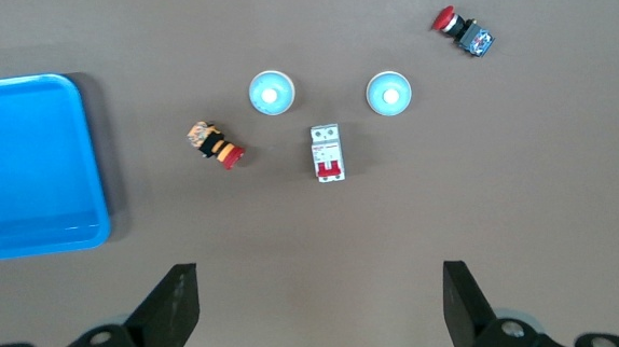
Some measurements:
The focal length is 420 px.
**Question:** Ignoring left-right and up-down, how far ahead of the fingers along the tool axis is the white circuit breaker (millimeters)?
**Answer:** approx. 391 mm

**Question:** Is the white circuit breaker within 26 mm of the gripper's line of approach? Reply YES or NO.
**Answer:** NO

